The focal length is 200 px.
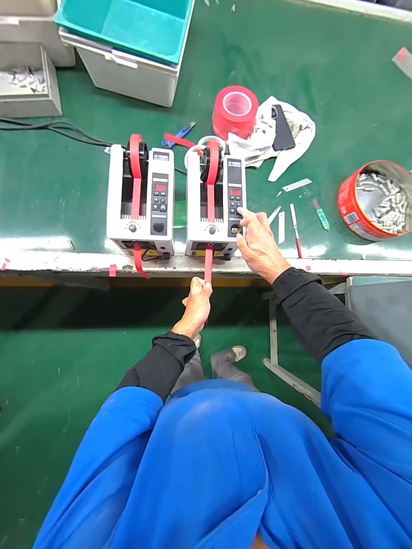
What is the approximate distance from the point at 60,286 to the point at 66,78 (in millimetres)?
991

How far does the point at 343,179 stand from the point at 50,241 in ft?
3.00

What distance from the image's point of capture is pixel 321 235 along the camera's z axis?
61.9 centimetres

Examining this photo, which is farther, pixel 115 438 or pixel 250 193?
pixel 250 193

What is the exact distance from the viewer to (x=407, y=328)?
45.2 cm

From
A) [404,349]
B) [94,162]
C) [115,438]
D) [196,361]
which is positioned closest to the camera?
[115,438]

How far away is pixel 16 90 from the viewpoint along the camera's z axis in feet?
1.81

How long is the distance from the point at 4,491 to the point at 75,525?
60.79 inches

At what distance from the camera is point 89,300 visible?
1.18 metres

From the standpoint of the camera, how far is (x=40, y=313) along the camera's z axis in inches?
44.94

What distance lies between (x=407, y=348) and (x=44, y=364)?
1545 mm

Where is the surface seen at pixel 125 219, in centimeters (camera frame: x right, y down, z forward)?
(-17.0, -11.6, 41.5)

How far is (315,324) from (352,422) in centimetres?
12.8

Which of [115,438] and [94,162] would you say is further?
[94,162]

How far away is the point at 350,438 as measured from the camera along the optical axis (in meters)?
0.23

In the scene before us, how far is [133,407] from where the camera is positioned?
0.973ft

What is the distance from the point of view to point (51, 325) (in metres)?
1.14

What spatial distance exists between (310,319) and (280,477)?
0.676 feet

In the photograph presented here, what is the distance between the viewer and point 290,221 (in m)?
0.61

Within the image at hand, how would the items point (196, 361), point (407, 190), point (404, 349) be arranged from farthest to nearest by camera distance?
point (196, 361), point (407, 190), point (404, 349)

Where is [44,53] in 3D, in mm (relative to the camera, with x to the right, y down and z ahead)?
(-432, -592, 523)

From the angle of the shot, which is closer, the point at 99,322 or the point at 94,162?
the point at 94,162

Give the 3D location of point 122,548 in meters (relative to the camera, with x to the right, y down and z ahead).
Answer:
(-0.064, 0.212, 0.151)
